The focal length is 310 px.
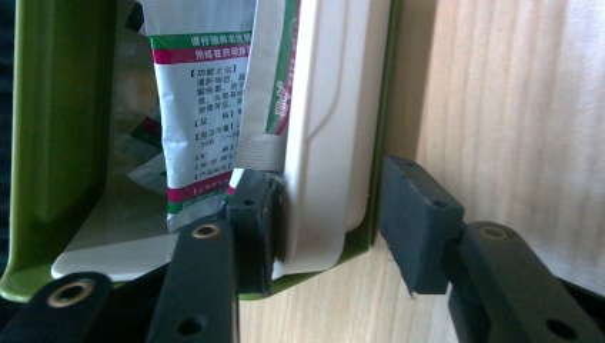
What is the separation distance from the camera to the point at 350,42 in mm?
105

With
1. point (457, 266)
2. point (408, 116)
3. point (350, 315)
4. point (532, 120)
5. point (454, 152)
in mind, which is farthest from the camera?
point (350, 315)

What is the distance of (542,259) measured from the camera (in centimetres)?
8.5

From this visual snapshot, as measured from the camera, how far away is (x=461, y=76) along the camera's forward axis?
11.0 cm

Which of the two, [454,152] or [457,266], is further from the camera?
[454,152]

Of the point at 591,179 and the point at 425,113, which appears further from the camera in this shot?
the point at 425,113

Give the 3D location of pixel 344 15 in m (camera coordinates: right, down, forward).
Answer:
(0.014, -0.052, 0.103)

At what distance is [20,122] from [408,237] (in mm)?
105

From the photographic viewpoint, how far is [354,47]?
0.348 feet

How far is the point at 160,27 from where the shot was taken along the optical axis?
10.4 cm

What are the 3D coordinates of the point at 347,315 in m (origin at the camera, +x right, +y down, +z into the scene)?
(0.024, 0.076, 0.163)

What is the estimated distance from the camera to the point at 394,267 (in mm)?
134

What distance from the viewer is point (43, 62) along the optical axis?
9.4 centimetres

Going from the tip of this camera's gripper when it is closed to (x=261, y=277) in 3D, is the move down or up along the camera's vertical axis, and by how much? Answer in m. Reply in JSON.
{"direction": "down", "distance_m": 0.019}

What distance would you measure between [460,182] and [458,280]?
52mm

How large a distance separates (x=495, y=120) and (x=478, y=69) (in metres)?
0.019

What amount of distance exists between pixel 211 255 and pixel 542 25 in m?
0.107

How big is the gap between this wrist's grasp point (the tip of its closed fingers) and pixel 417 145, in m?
0.044

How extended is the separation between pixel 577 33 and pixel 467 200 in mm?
55

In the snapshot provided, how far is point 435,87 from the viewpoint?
119 millimetres

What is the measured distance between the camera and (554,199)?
83mm

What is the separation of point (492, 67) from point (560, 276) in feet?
0.211

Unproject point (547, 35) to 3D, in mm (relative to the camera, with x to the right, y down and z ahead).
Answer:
(69, -38, 86)

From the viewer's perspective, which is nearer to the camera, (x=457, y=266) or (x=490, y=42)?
(x=457, y=266)

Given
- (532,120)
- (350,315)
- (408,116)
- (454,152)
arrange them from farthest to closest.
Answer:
(350,315) > (408,116) > (454,152) > (532,120)

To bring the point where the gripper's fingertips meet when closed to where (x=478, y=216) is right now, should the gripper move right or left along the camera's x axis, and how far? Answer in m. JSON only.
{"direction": "right", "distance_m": 0.049}

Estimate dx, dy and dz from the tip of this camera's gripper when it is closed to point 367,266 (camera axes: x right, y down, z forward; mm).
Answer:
(22, 39, 37)
